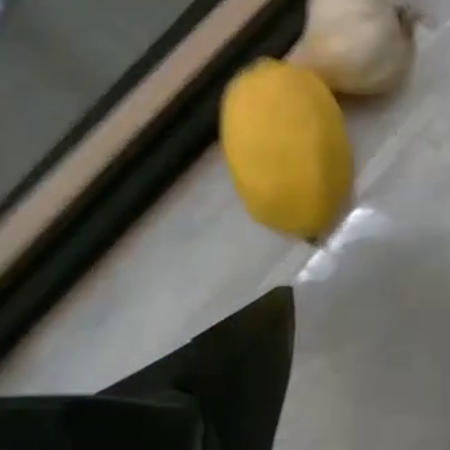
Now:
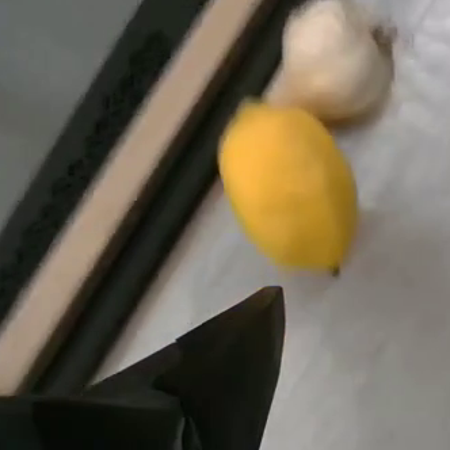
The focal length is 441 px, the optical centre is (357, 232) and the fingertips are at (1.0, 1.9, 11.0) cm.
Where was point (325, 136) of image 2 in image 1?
[333, 106]
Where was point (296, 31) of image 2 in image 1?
out of view
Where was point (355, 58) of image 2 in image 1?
[375, 29]
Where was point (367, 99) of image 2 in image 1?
[381, 75]
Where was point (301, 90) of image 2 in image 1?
[317, 53]
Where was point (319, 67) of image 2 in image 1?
[336, 31]
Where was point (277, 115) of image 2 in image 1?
[285, 70]
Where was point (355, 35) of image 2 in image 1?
[379, 6]
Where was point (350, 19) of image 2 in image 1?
out of view
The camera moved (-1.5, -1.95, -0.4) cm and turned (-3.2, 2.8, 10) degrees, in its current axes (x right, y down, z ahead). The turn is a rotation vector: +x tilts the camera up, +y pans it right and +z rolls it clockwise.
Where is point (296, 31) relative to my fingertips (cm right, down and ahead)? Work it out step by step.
Same point in image 1: out of view, so can't triangulate
Estimated depth ≈ 16.6 cm
Right of the camera = (x - centre x) * depth / focal length = (296 - 357) * 16.6 / 441 = -2.3 cm
Down from the camera = (y - centre y) * depth / focal length = (31 - 232) * 16.6 / 441 = -7.6 cm
Offset = (right, down, depth) - fingertips = (-2.3, -7.6, 16.6) - (1.0, 1.9, 11.0) = (-3.3, -9.5, 5.6) cm
Is that point where the fingertips would close? no
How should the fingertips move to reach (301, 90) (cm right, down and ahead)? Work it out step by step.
Same point in image 1: (317, 53)
Lens distortion: small
Corrected for the turn = (317, 53) rotated by (3.2, -2.8, -10) degrees = (260, 34)
Parallax in y = 34 - 90 = -56 px
Pixels from centre = 34 - 232 = -198 px
Depth = (focal length * move down - pixels from centre * move ahead) / parallax = (441 * (-1.95) - (-198) * (-0.4)) / (-56) = (-859.95 - 79.2) / (-56) = -939.15 / (-56) = 16.8 cm
Right of the camera = (x - centre x) * depth / focal length = (301 - 357) * 16.8 / 441 = -2.1 cm
Down from the camera = (y - centre y) * depth / focal length = (90 - 232) * 16.8 / 441 = -5.4 cm
Offset = (right, down, depth) - fingertips = (-2.1, -5.4, 16.8) - (1.0, 1.9, 11.0) = (-3.1, -7.3, 5.8) cm
Is that point where the fingertips would close? no
